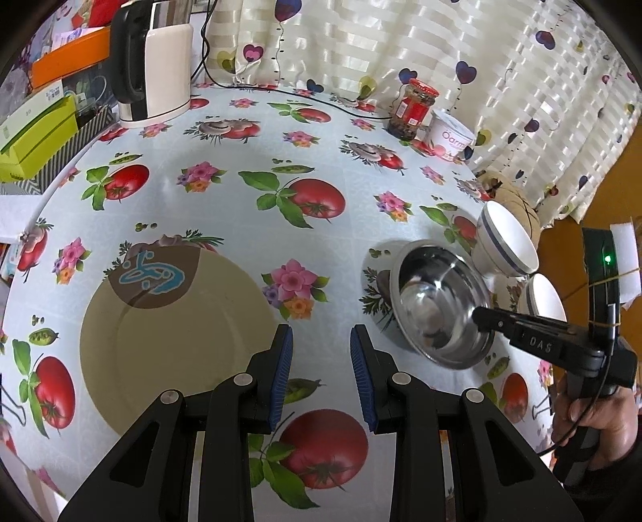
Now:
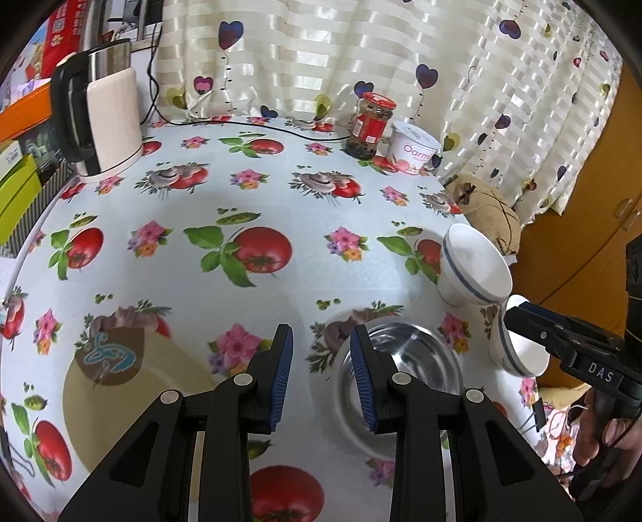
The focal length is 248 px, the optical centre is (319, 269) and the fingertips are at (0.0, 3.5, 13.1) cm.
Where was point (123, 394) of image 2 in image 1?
[162, 321]
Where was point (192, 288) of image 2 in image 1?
[246, 223]
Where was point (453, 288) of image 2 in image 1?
[488, 257]
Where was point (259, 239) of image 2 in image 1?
[314, 189]
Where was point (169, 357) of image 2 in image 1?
[225, 279]
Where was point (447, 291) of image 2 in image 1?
[480, 262]
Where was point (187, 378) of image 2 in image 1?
[245, 301]
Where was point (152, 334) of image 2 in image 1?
[209, 253]
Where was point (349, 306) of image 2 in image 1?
[398, 259]
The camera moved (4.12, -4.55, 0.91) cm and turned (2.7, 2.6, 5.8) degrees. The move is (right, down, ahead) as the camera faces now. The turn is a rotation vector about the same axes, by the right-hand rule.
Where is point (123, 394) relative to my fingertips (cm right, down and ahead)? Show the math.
Same point in image 1: (162, 321)
Lens distortion: too large to triangulate
Depth ~ 13.0 cm
Right of the camera ~ -15.4 cm
Down from the camera ~ 9.9 cm
From the fingertips = (right, down, depth) - fingertips = (-15.4, 9.9, 13.0) - (0.0, 3.5, 13.1) = (-15.4, 6.4, -0.1) cm
Between the fingers? no
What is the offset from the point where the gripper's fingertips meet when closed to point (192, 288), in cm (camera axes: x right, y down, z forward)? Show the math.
Same point in image 1: (246, 223)
Lens distortion: too large to triangulate
Depth ~ 22.3 cm
Right of the camera ~ -12.6 cm
Down from the camera ~ 1.9 cm
From the fingertips = (right, down, depth) - fingertips = (-12.6, 1.9, 22.3) - (0.0, 3.5, 13.1) = (-12.6, -1.6, 9.2) cm
Between the fingers? no
